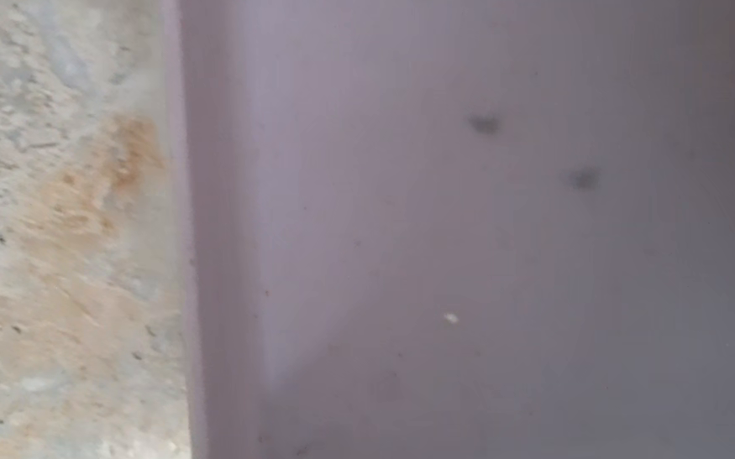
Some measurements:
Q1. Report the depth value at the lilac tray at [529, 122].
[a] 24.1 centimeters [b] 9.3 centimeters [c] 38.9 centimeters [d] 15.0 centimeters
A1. [b]

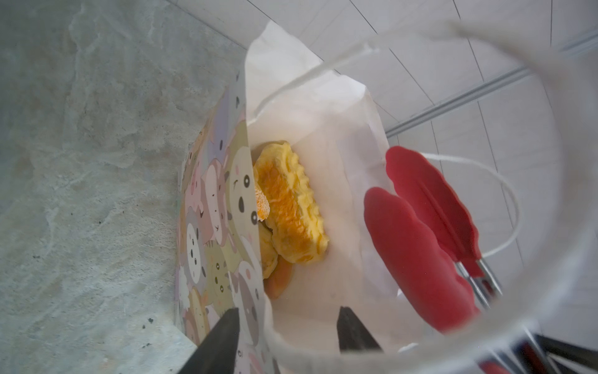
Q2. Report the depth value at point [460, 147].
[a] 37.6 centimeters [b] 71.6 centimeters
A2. [b]

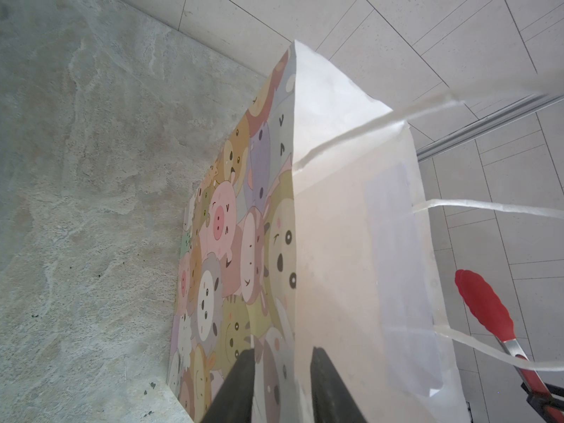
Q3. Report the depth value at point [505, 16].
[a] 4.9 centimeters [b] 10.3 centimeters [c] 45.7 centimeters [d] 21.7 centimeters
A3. [c]

